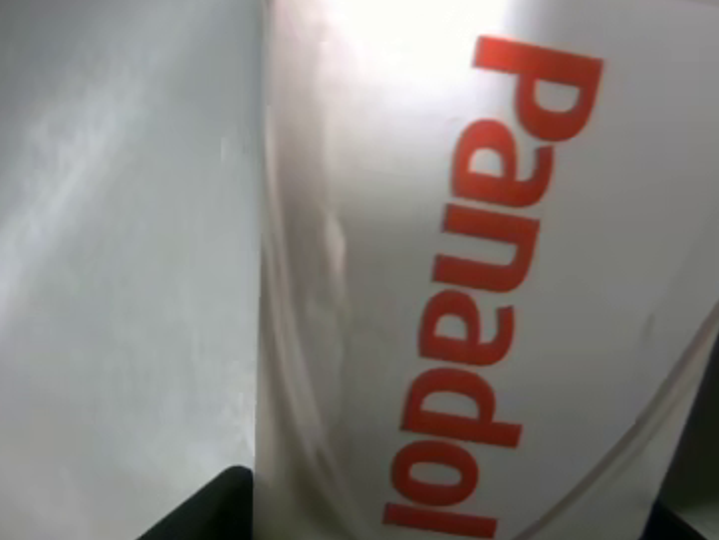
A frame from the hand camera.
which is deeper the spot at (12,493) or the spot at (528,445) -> the spot at (12,493)
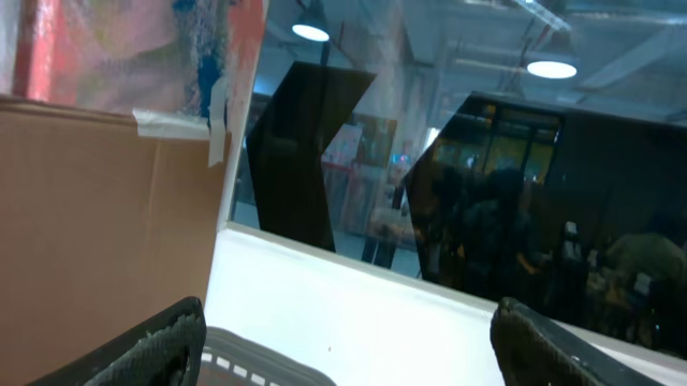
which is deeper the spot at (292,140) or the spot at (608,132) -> the spot at (292,140)
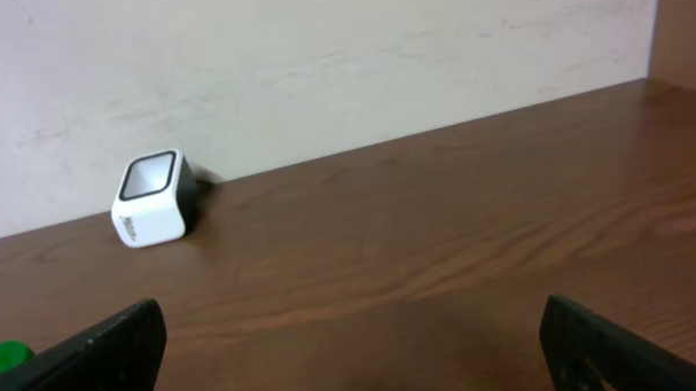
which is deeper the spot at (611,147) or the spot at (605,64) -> the spot at (605,64)
